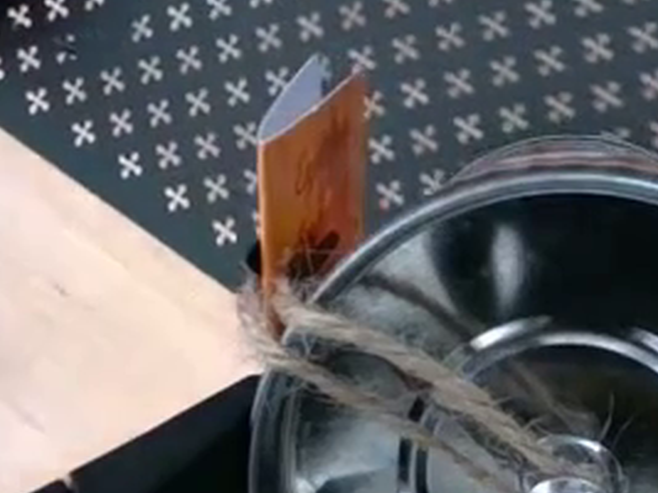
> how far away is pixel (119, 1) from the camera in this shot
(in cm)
22.5 cm
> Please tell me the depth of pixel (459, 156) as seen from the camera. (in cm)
19.4 cm
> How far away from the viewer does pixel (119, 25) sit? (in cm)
22.5 cm
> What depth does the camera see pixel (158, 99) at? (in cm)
22.2 cm
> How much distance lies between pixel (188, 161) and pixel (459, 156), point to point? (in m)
0.072 m
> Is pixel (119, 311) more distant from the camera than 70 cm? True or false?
false
